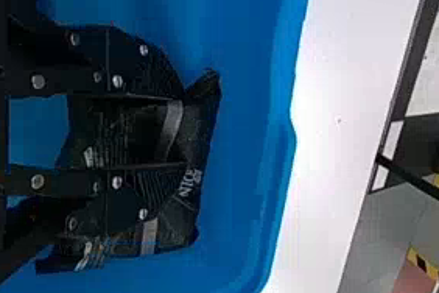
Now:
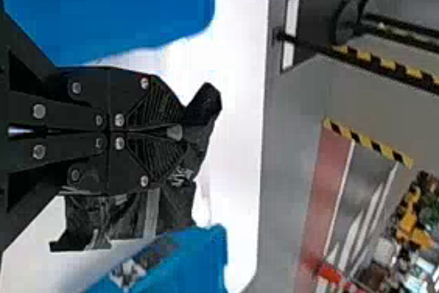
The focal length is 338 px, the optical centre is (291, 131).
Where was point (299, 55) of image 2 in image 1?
[391, 180]
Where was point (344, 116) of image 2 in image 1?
[433, 254]
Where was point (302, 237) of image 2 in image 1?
out of view
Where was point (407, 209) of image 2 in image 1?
out of view
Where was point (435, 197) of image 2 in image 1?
out of view
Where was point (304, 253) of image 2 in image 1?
out of view
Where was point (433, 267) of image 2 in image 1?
out of view
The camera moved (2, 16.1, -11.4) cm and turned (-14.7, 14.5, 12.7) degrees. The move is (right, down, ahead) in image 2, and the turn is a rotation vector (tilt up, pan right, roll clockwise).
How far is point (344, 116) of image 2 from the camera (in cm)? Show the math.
Match in image 1: (433, 254)
Lens distortion: small
With the camera's turn undone = (433, 254) rotated by (14.7, -14.5, -12.7) degrees = (348, 136)
Parallax in y = 136 − 116 = 20 px
Pixels from centre = 136 − 131 = 5 px
Depth = (focal length × move down − pixels from centre × move ahead) ÷ parallax = (338 × 16.1 − 5 × (-11.4)) ÷ 20 = (5441.8 − (-57)) ÷ 20 = 5498.8 ÷ 20 = 274.9 cm
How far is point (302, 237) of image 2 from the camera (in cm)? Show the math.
Match in image 1: out of view, so can't triangulate
Depth by eye ≈ 380.8 cm
